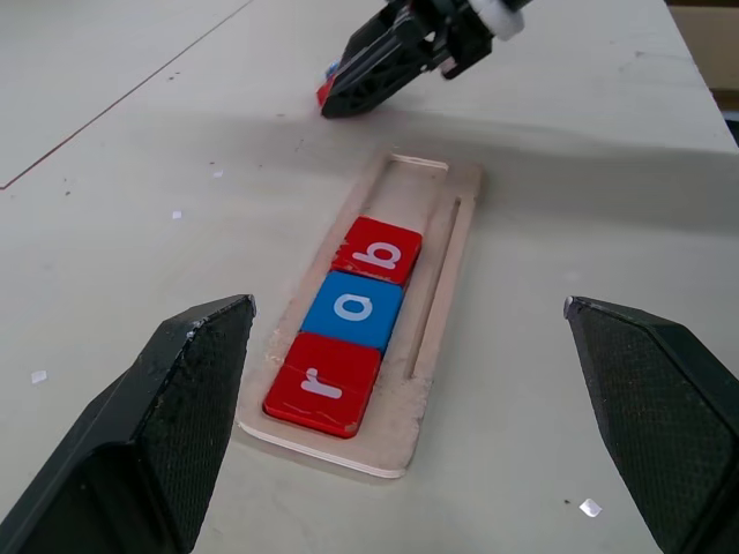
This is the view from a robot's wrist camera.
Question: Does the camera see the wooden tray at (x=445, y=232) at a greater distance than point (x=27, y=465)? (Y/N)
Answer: Y

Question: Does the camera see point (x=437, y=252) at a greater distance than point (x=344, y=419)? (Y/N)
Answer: Y

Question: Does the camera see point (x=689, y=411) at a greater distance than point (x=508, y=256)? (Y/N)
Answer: N

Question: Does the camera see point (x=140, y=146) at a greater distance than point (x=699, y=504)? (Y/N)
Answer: Y

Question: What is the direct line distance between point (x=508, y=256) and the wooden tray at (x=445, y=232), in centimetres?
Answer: About 3.0 centimetres apart.

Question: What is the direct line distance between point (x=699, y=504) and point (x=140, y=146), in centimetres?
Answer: About 28.5 centimetres apart.

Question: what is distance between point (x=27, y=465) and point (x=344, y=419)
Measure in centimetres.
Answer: Roughly 10.0 centimetres.

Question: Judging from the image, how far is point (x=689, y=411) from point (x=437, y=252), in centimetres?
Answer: I get 14.2 centimetres.

